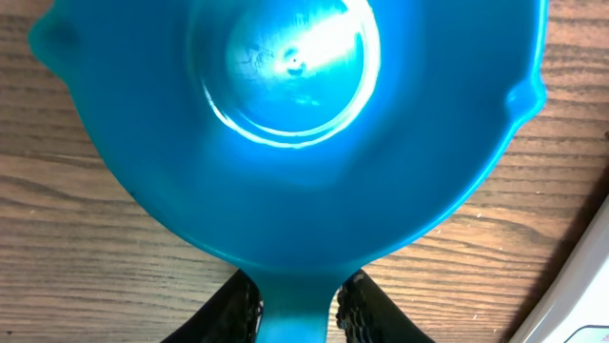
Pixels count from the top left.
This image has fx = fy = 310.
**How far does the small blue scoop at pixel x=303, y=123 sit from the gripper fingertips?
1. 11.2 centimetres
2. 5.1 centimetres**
2

